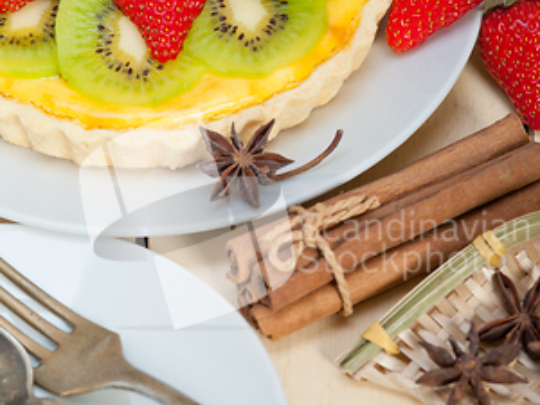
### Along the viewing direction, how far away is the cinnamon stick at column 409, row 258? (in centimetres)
approx. 29.4 centimetres

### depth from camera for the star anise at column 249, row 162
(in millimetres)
approx. 294 millimetres

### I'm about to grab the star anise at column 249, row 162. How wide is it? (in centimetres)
approx. 2.0 centimetres

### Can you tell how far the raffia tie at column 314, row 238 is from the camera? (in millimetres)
approx. 286 millimetres

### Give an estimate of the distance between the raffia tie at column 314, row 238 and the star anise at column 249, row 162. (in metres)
approx. 0.025 metres

